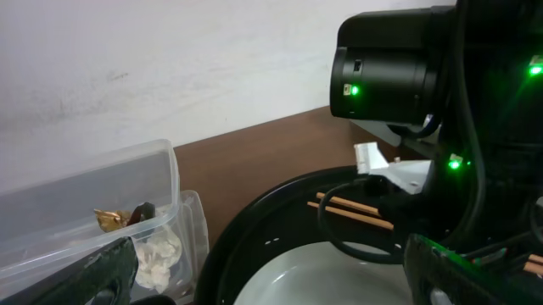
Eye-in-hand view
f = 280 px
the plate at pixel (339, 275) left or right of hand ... right
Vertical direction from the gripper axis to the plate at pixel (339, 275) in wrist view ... down
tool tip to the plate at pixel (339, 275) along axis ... 12 centimeters
